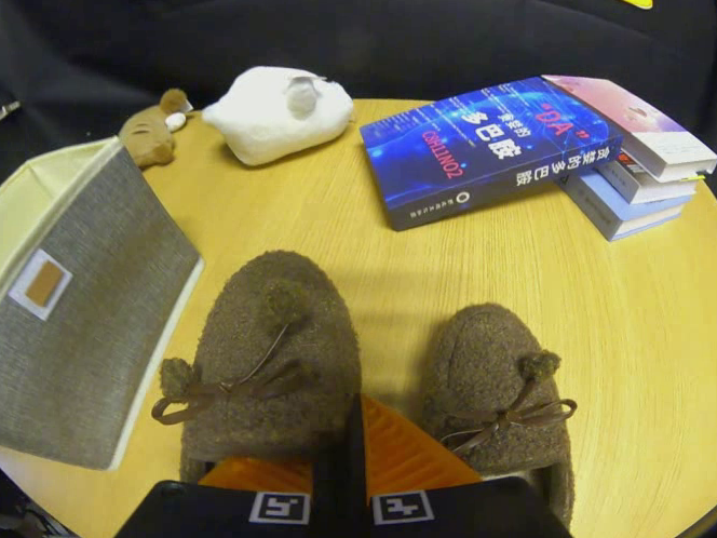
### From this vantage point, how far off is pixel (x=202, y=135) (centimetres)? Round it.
Around 53 centimeters.

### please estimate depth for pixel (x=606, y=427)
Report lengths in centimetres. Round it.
Around 19 centimeters.

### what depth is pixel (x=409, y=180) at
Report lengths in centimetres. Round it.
Around 32 centimeters.

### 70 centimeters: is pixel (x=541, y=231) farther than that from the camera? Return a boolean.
False

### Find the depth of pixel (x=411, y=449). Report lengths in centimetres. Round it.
Around 10 centimeters.

